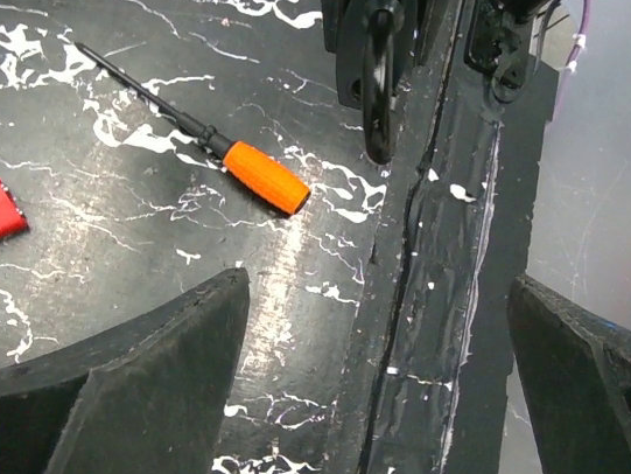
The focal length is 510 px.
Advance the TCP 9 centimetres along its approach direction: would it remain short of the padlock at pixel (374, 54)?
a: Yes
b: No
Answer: b
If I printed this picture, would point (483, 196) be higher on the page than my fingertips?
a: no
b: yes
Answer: b
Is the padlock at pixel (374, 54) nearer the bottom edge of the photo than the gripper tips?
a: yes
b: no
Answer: b
